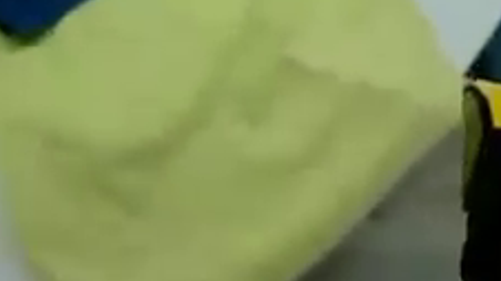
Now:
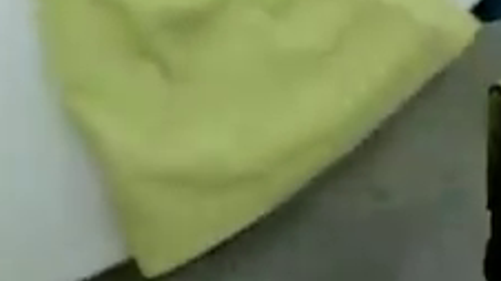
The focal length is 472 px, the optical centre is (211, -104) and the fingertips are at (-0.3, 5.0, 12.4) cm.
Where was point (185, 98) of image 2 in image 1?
[150, 231]
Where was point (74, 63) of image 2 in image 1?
[26, 206]
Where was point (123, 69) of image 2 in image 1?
[80, 209]
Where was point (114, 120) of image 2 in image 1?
[72, 264]
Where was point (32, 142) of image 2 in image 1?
out of view
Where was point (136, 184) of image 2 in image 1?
out of view
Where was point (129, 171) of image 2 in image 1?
out of view
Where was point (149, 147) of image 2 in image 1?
out of view
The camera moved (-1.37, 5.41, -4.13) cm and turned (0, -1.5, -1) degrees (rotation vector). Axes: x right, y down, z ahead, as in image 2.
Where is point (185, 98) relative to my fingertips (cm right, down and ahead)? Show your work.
Same point in image 1: (150, 231)
Lens distortion: too large to triangulate
Depth ~ 22.2 cm
Right of the camera ~ -1.3 cm
Down from the camera ~ 10.2 cm
Offset = (right, down, depth) - fingertips = (-1.3, 10.2, 22.2) - (-0.3, 5.0, 12.4) = (-1.0, 5.2, 9.8) cm
Between the fingers? no
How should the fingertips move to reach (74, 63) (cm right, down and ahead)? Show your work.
Same point in image 1: (26, 206)
Lens distortion: too large to triangulate
Depth ~ 19.9 cm
Right of the camera ~ -6.2 cm
Down from the camera ~ 7.6 cm
Offset = (right, down, depth) - fingertips = (-6.2, 7.6, 19.9) - (-0.3, 5.0, 12.4) = (-5.9, 2.6, 7.5) cm
Between the fingers? no
